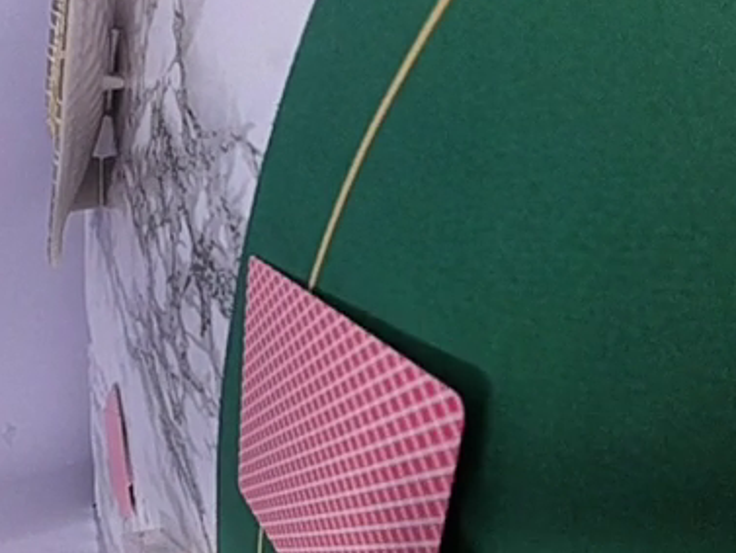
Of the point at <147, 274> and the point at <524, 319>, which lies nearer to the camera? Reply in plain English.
The point at <524, 319>, by the look of it.
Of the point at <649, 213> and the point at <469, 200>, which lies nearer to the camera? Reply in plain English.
The point at <649, 213>, by the look of it.
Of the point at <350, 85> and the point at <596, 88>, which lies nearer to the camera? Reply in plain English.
The point at <596, 88>, by the look of it.
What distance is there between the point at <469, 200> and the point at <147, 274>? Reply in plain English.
I get 8.7 inches.
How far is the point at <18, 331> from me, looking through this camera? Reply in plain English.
Looks like 21.7 inches.
